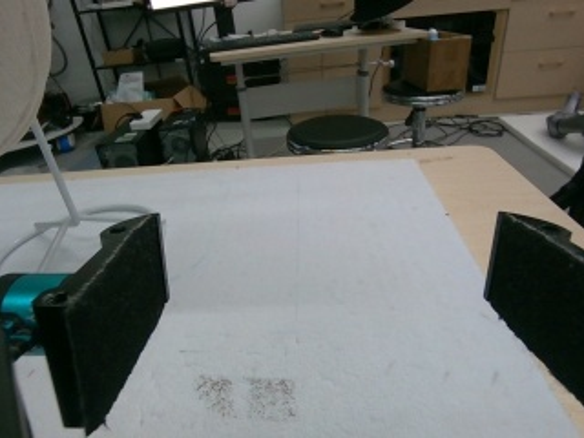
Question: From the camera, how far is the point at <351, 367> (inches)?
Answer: The camera is 8.1 in from the point at <351, 367>.

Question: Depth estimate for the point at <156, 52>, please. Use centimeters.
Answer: Somewhere near 287.2 cm.

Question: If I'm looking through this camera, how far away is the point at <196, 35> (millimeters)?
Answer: 3026 mm.

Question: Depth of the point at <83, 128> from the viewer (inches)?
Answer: Roughly 119.1 in.

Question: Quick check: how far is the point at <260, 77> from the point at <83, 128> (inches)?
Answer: The distance is about 59.1 in.

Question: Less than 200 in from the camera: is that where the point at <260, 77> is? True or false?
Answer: True.

